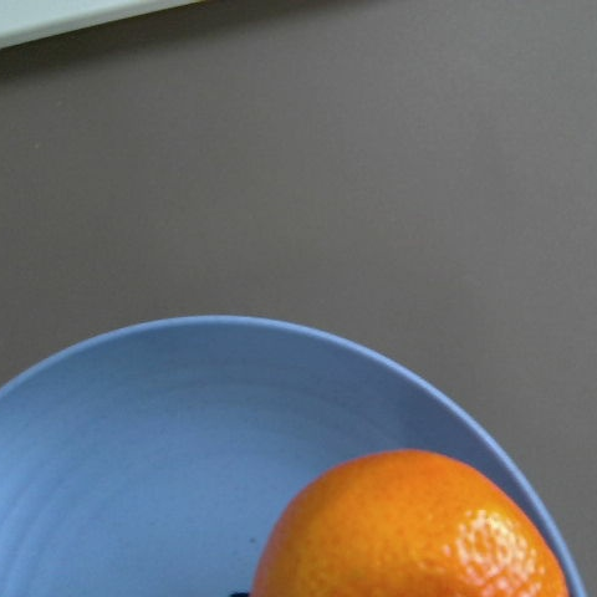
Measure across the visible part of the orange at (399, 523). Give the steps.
Actual size ≈ 5.8 cm
Edges: (277, 523), (531, 523)
Apparent size = 531 - 277 = 254 px
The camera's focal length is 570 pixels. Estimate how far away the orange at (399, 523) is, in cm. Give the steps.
Depth = focal length × actual size / apparent size = 570 × 5.8 / 254 = 13.0 cm
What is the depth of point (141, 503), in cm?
20.2
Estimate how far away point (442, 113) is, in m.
0.22
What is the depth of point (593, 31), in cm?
22.0
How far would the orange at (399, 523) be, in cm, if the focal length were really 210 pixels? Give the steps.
Depth = focal length × actual size / apparent size = 210 × 5.8 / 254 = 4.8 cm
